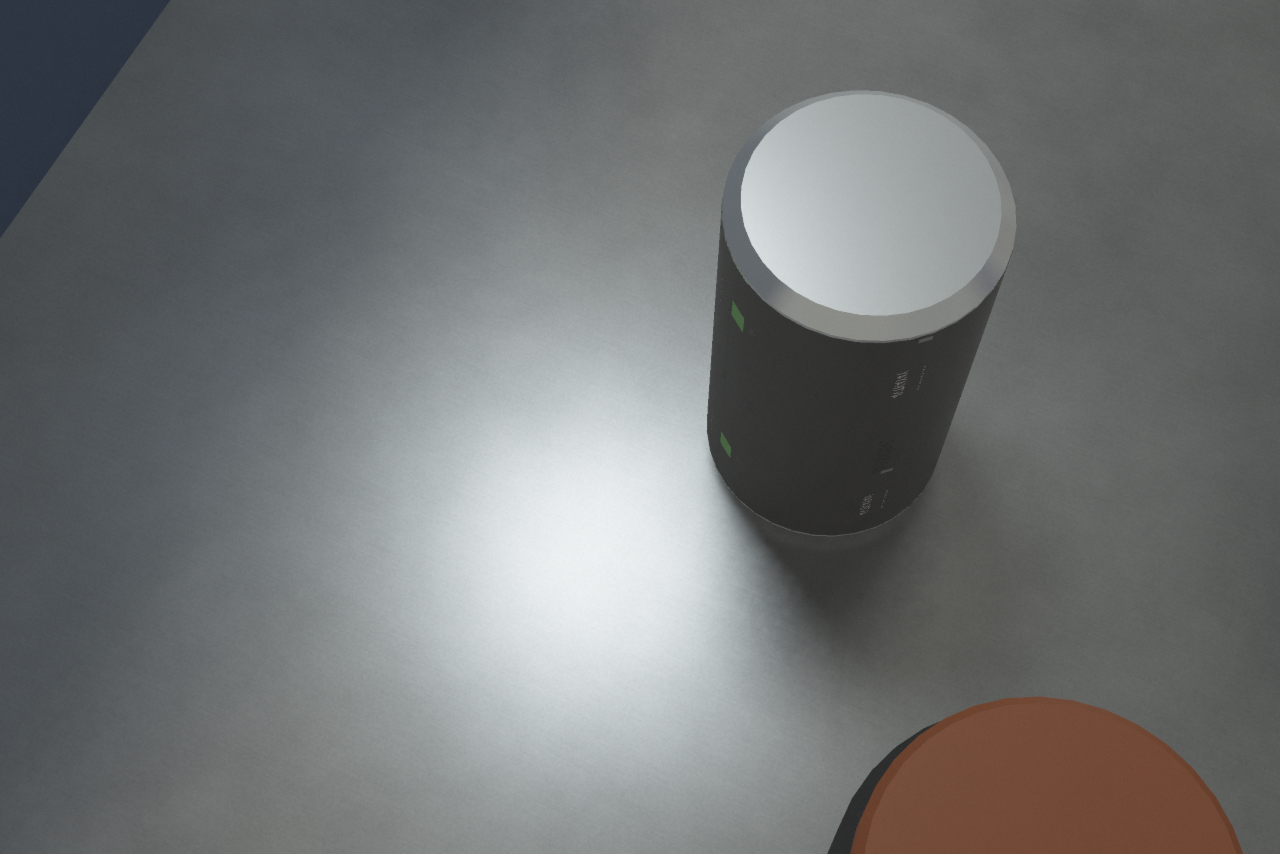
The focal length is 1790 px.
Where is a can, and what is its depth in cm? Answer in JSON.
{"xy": [850, 305], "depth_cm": 38.7}
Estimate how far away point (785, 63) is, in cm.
56.4
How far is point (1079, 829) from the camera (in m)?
0.353
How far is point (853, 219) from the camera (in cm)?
39.6
